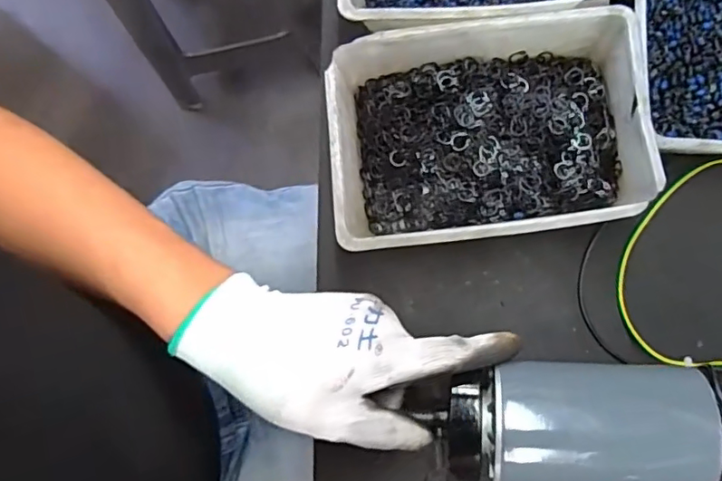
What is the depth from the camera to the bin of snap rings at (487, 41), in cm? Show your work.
Opposite edges: (330, 146), (648, 109)
Real size across the view ≈ 21.8 cm
Size in the image = √((648 − 330)² + (146 − 109)²) = 320 px
Focal length ≈ 550 px
Depth = focal length × real size ÷ size in the image = 550 × 21.8 ÷ 320 = 37.5 cm
